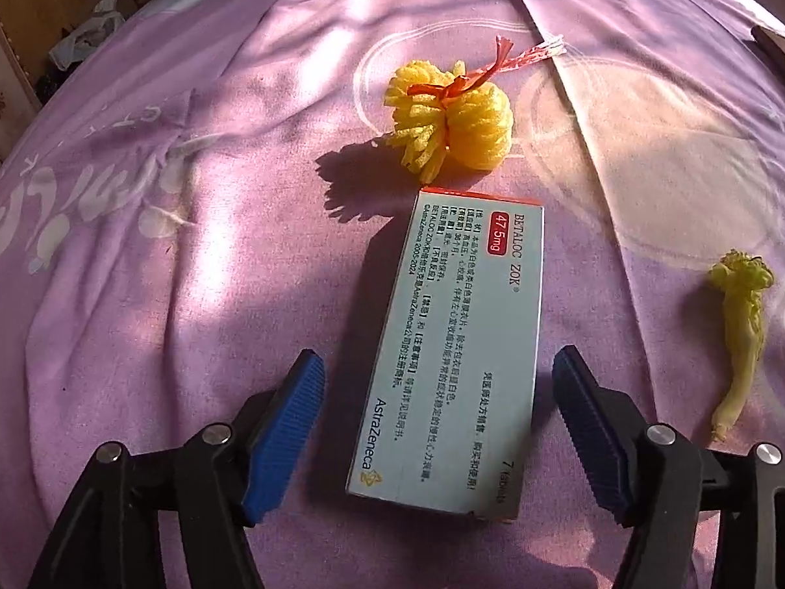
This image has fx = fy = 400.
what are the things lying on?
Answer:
a purple patterned cloth
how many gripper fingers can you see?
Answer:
there are two gripper fingers, one on each side.
In this image, is the white medicine box near (458, 356) narrower than 26mm?
Answer:
No.
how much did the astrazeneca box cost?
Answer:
can't tell from the photo
